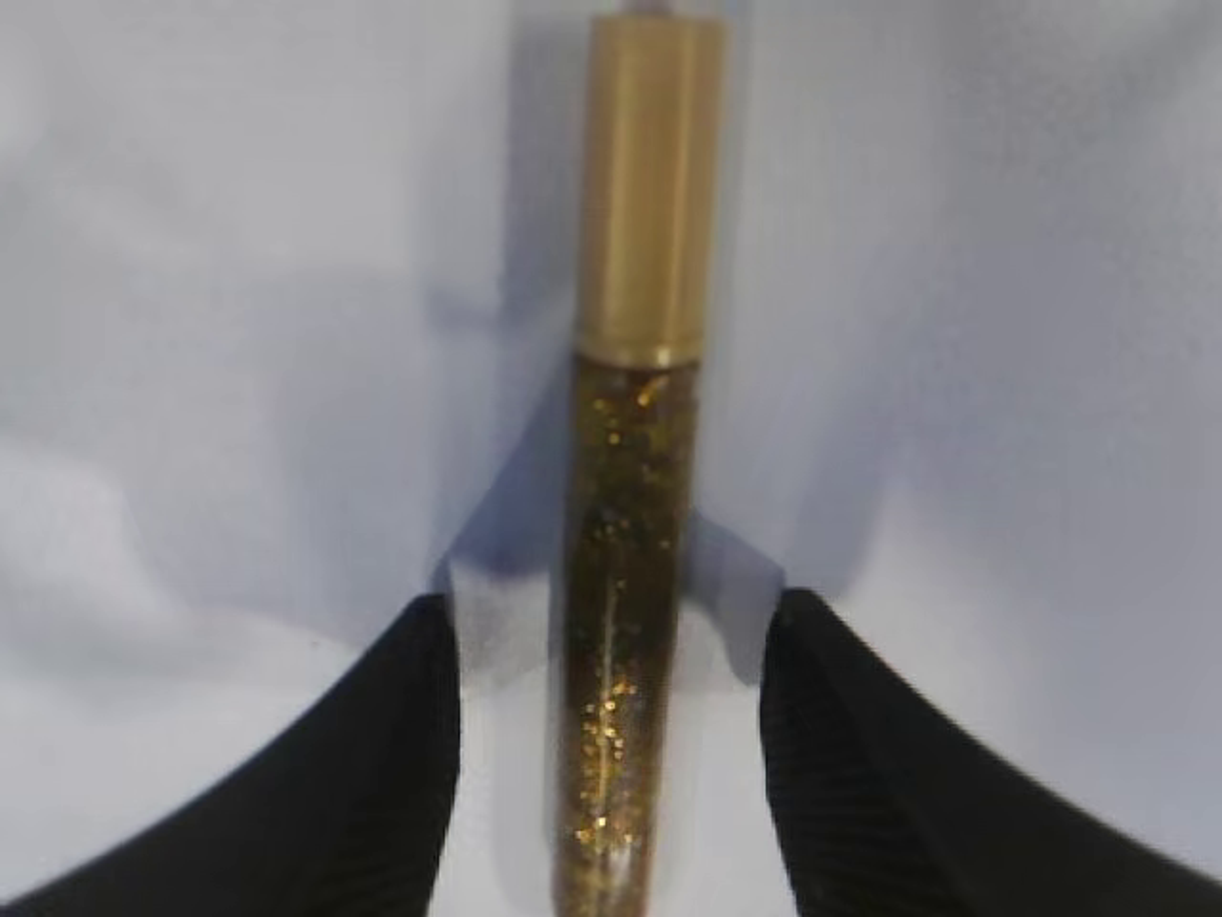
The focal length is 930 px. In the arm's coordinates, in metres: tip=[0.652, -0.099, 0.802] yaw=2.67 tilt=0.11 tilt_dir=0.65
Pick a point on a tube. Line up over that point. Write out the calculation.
Tube: pixel (629, 575)
Spot straight below the gripper: (606, 620)
Offset right in the image ≈ 0.003 m
Offset up in the image ≈ 0.014 m
Image right, in the arm's axes = (cos(yaw), sin(yaw)) = (cos(2.67), sin(2.67)) = (-0.891, 0.454)
Image up, in the arm's axes = (-sin(yaw), cos(yaw)) = (-0.454, -0.891)
Move = offset right × image right + offset up × image up = 0.003 × (-0.891, 0.454) + 0.014 × (-0.454, -0.891) = (-0.009, -0.011) m
New position = tip + move = (0.652, -0.099) + (-0.009, -0.011) = (0.643, -0.110) m
Distance to move = √((-0.009)² + (-0.011)²) = 0.014 m
Lined up already (within 0.02 m)? 0.014 < 0.02, so yes
